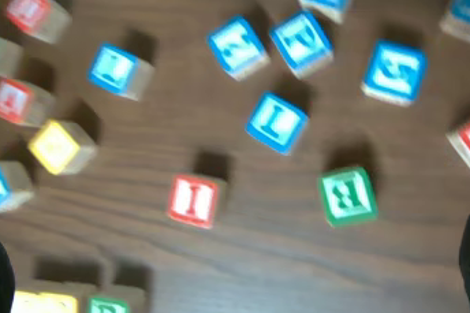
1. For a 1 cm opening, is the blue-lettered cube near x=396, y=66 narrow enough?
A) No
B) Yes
A)
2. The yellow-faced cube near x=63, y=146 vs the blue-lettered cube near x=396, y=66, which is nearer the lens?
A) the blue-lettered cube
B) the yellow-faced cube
A)
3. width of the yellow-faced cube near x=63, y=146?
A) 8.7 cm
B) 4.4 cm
B)
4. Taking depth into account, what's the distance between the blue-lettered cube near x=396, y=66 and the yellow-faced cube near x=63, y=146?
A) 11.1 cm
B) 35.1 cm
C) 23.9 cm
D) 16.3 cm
C)
